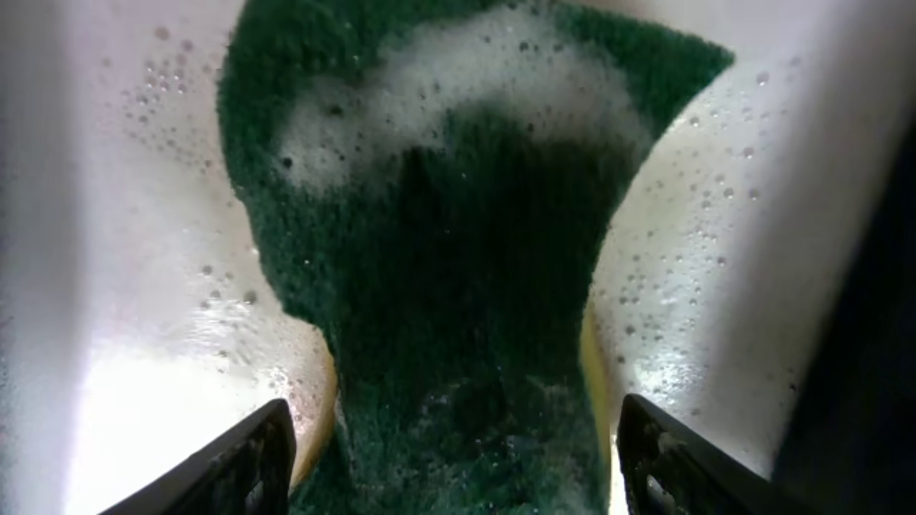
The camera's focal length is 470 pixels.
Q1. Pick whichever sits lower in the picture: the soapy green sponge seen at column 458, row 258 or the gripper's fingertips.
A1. the gripper's fingertips

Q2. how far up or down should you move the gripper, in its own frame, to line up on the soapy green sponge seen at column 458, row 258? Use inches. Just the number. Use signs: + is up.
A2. 1.3

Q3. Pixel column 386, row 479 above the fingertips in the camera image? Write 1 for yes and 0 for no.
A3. 0

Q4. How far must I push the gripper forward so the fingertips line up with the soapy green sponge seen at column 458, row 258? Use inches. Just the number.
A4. 0.3

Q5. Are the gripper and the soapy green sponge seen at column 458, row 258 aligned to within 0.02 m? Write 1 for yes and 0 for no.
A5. 0

